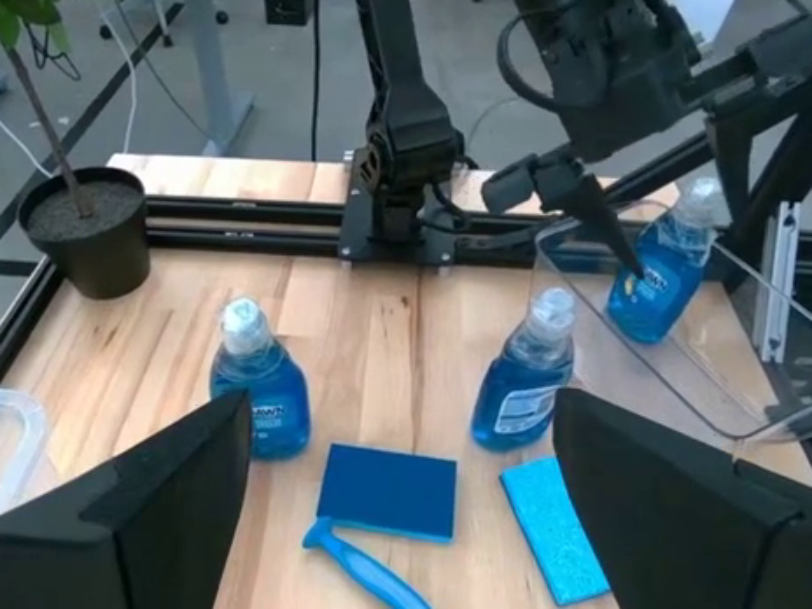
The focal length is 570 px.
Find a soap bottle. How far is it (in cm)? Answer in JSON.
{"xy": [650, 298], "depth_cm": 52.1}
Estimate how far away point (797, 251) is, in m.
0.629
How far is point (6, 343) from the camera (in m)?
0.543
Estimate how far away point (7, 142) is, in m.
2.394
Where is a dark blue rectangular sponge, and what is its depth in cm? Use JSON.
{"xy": [389, 490], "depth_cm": 44.5}
